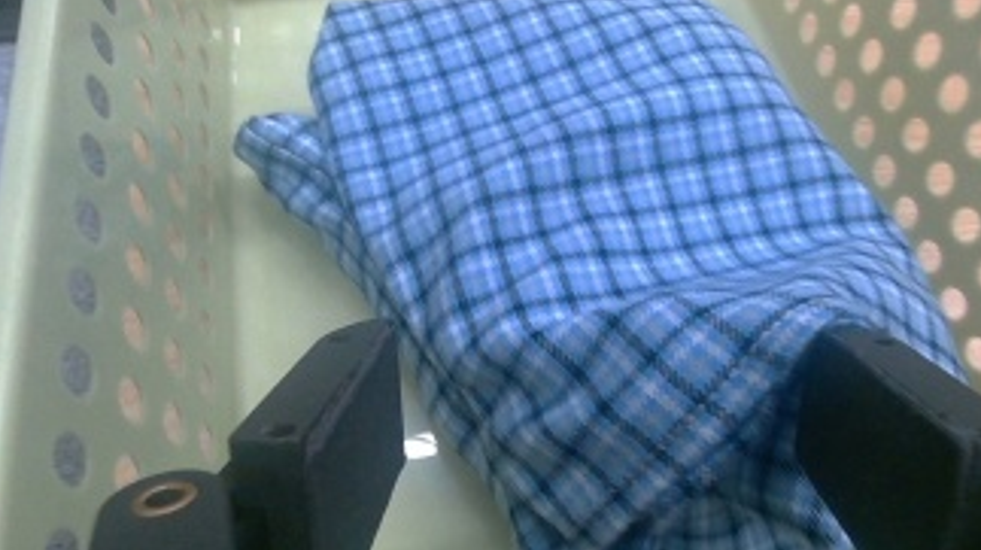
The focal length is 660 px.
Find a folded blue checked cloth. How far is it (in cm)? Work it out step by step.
Position in the image: (611, 244)
Endpoints: (423, 389), (817, 131)
Apparent size = √((817 − 423)² + (389 − 131)²) = 471 px
Physical size ≈ 11.9 cm
Distance = focal length × physical size / apparent size = 660 × 11.9 / 471 = 16.7 cm
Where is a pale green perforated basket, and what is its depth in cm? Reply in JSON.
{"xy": [95, 275], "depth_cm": 12.3}
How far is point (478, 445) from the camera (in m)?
0.160
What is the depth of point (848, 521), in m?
0.089
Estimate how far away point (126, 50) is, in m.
0.152
